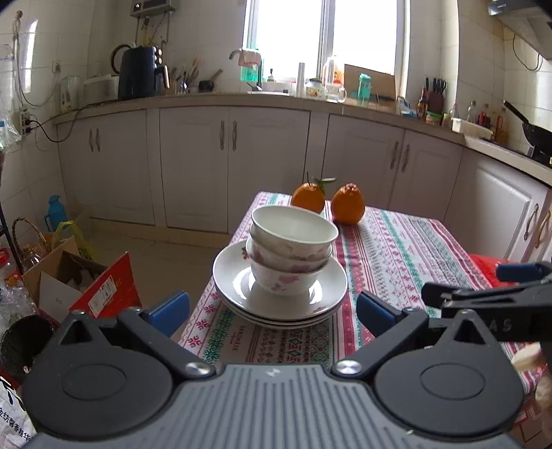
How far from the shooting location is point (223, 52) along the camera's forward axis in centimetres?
134.3

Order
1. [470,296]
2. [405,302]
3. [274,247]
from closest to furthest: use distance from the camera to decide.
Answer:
[470,296], [274,247], [405,302]

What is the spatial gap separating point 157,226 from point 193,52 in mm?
1167

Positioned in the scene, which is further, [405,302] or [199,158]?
[199,158]

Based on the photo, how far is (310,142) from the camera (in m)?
1.14

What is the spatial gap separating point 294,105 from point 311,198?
2.225 feet

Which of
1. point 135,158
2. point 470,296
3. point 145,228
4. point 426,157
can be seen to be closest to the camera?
point 470,296

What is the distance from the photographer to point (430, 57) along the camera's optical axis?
120.5 centimetres

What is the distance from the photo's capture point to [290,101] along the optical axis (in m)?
1.03

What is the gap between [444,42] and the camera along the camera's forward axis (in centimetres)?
108.9

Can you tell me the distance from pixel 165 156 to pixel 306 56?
44.09 inches

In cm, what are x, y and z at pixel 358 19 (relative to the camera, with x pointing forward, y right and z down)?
(123.6, 58.4, -145.6)

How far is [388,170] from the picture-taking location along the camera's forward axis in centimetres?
115.7

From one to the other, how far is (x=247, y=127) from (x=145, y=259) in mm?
897

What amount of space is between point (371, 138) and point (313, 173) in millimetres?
331

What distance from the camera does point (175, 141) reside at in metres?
1.18

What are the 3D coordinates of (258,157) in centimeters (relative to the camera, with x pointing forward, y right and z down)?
(119.3, -7.2, -35.7)

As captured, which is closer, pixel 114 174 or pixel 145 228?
pixel 114 174

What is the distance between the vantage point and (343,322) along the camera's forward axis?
326 millimetres

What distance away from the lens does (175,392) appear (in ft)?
0.15

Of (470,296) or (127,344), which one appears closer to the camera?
(127,344)

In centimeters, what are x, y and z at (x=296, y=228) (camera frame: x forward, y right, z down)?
(35.5, 3.2, -0.5)

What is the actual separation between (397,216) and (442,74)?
139.3 centimetres
